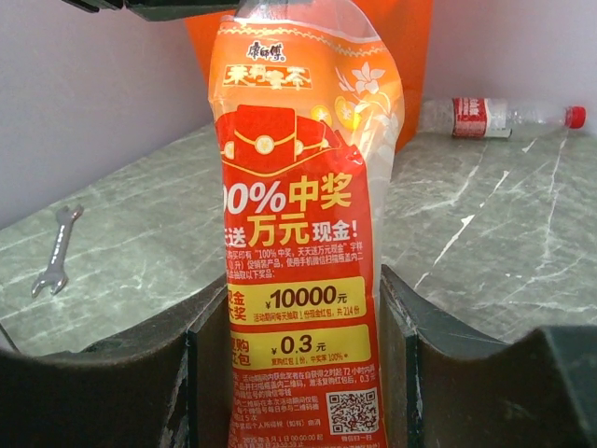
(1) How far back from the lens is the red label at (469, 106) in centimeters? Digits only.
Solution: 60.1
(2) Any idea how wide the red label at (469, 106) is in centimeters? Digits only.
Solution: 4.7
